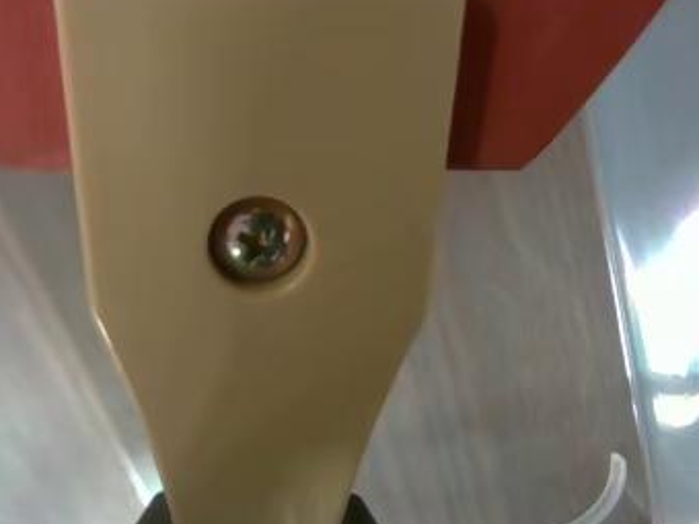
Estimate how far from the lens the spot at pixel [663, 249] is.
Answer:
roughly 203 mm
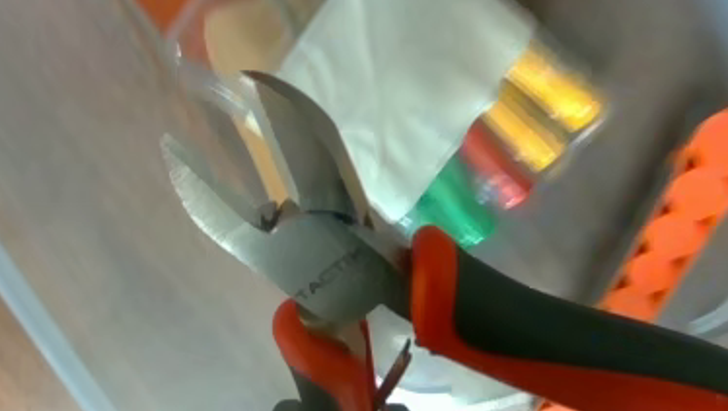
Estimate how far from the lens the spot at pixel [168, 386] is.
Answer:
roughly 275 mm
